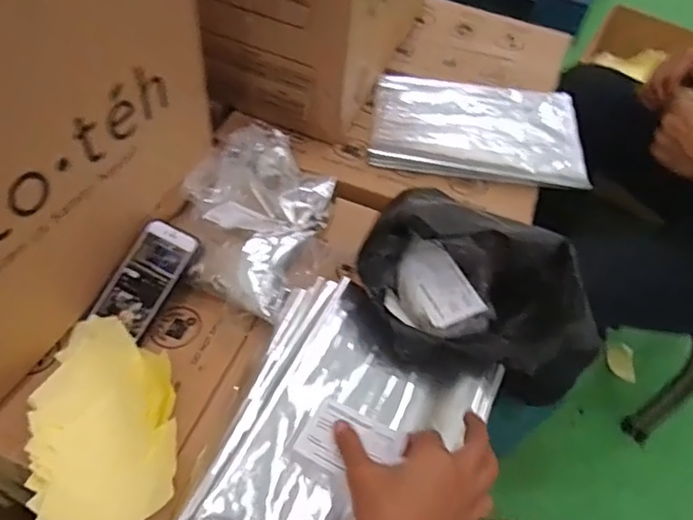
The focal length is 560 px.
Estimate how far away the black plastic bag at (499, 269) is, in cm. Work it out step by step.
Endpoints: (360, 249), (601, 347)
Physical size ≈ 26.2 cm
Apparent size = √((601 - 360)² + (347 - 249)²) = 260 px
Distance = focal length × physical size / apparent size = 560 × 26.2 / 260 = 56.4 cm
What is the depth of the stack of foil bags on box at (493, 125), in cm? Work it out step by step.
Endpoints: (372, 121), (581, 145)
Physical size ≈ 31.3 cm
Apparent size = √((581 - 372)² + (145 - 121)²) = 210 px
Distance = focal length × physical size / apparent size = 560 × 31.3 / 210 = 83.5 cm
